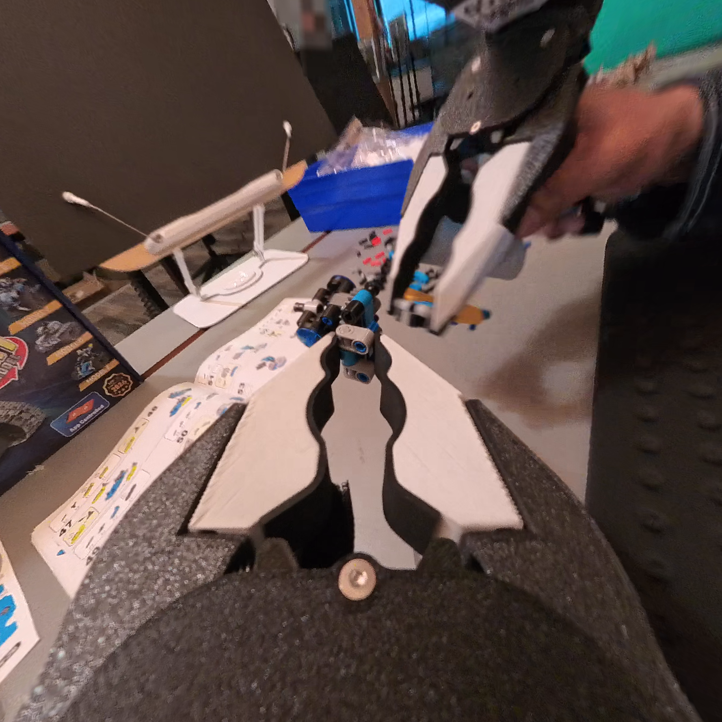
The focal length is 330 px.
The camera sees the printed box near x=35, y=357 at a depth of 33.6 cm.
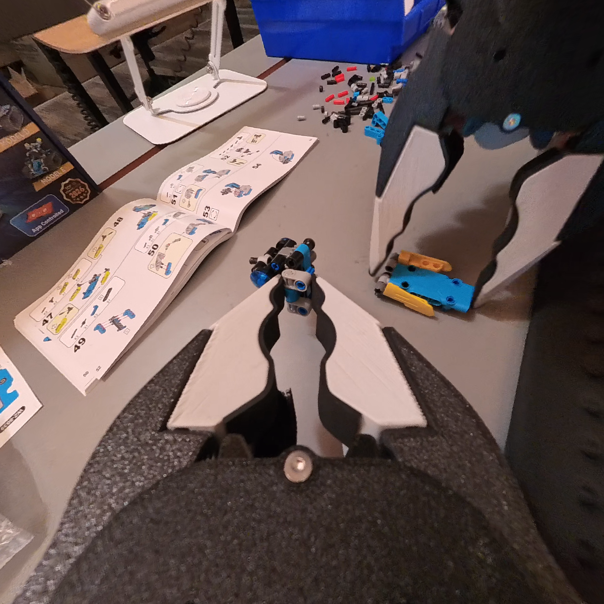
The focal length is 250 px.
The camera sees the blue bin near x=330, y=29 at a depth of 41.6 cm.
